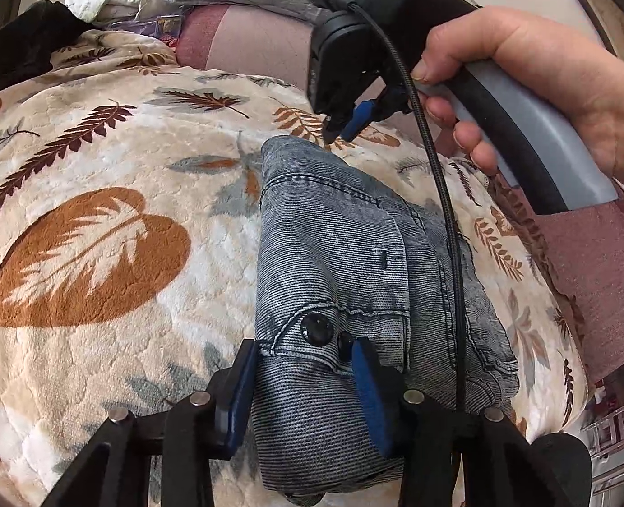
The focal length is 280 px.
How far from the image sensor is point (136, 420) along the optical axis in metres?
0.061

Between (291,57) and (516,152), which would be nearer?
(516,152)

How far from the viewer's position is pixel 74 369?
0.085 meters

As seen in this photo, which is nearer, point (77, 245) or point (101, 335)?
point (101, 335)

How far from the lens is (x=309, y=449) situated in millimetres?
82

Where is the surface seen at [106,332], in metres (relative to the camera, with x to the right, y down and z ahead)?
(-0.101, 0.037, 0.105)

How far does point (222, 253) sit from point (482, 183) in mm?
756

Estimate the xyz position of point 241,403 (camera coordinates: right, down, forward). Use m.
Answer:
(-0.022, 0.046, 0.074)

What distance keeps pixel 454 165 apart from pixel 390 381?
710mm

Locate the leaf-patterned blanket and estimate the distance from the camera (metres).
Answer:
(101, 154), 0.185 metres

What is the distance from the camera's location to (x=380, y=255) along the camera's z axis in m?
0.149

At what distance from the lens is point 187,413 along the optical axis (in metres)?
0.063

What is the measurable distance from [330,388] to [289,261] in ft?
0.196

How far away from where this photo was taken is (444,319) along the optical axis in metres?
0.148

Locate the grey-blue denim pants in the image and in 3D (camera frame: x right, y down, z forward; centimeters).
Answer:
[340,272], at (1.4, 0.9, 13.4)

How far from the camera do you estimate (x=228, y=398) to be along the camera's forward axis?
7.2 centimetres

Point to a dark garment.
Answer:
(11, 50)

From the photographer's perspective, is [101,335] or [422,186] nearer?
[101,335]

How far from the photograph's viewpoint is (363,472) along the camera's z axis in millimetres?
77

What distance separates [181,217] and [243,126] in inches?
7.21
